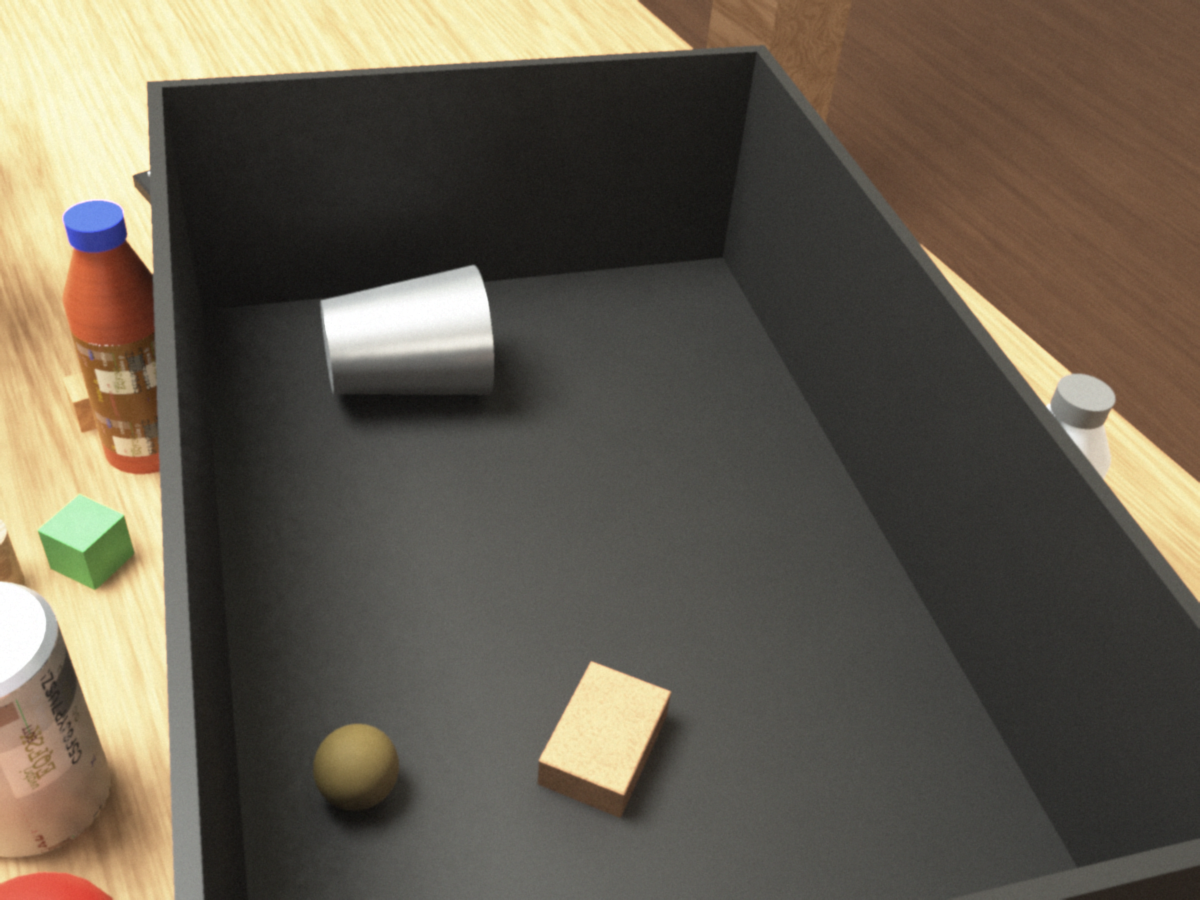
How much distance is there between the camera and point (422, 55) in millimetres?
1172

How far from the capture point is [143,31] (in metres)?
1.17

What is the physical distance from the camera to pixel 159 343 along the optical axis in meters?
0.58

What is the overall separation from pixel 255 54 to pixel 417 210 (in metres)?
0.40

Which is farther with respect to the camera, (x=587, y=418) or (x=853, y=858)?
(x=587, y=418)

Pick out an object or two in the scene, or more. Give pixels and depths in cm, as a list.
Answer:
- cup (412,337): 76.2 cm
- bottle (114,333): 68.3 cm

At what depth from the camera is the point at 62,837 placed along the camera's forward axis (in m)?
0.57

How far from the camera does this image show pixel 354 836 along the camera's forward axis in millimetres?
590

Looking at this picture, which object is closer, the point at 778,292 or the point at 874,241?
the point at 874,241

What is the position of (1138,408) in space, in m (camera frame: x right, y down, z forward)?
(0.876, -0.067, 2.046)

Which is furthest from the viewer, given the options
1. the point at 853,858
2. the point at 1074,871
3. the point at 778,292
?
the point at 778,292

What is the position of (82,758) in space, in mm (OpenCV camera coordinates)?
(-231, 137, 561)

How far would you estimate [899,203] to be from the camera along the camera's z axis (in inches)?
96.61

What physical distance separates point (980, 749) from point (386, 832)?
11.97 inches

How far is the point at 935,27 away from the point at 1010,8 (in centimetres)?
26.2

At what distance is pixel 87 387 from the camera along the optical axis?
2.362 feet

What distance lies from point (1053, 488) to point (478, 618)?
0.31 metres

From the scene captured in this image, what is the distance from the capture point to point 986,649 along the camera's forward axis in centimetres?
66.0
